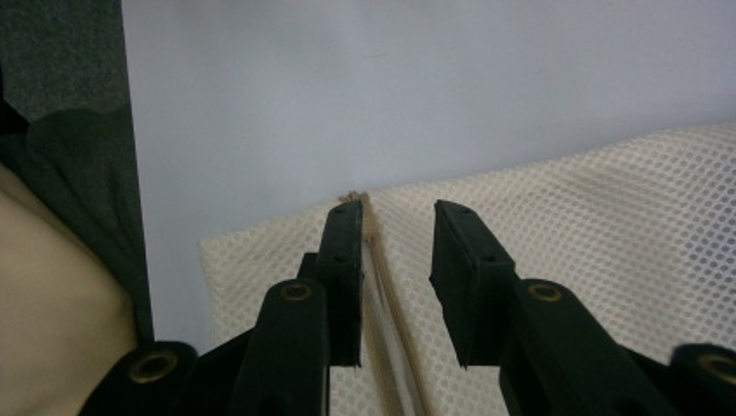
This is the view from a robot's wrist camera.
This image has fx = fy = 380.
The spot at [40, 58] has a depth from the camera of 0.797 m.
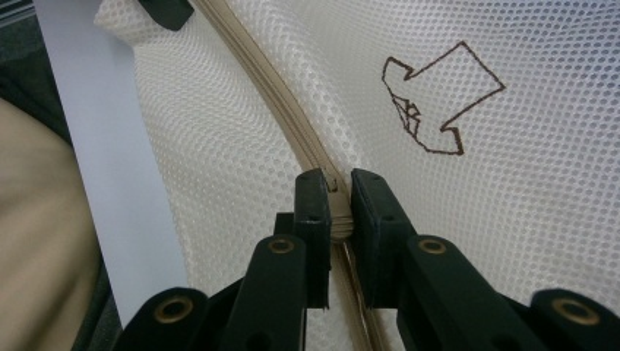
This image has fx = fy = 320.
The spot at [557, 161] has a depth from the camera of 0.153 m.
